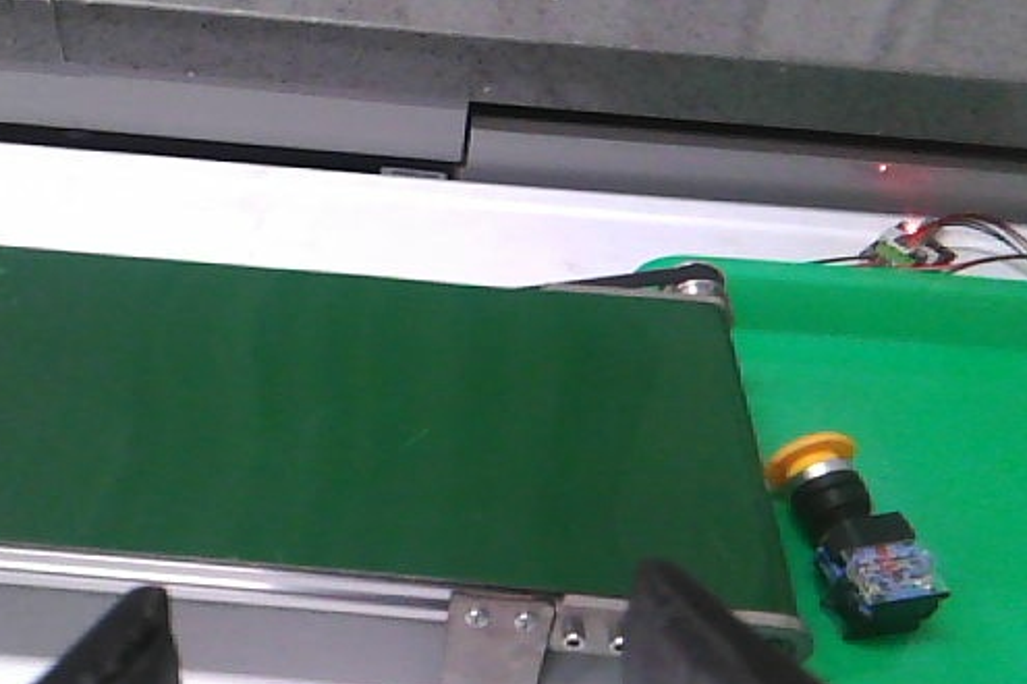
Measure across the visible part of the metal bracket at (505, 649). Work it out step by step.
Physical size ~ 3.2 cm
Edge pixels: (447, 643), (543, 654)
Apparent size = sqrt((543 - 447)**2 + (654 - 643)**2) = 97 px
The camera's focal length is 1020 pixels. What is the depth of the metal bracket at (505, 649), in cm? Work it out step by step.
Depth = focal length * physical size / apparent size = 1020 * 3.2 / 97 = 33.6 cm
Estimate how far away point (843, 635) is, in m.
0.392
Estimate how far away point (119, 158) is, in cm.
59.8
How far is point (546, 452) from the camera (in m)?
0.363
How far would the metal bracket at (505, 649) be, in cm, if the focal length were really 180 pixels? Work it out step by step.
Depth = focal length * physical size / apparent size = 180 * 3.2 / 97 = 5.9 cm
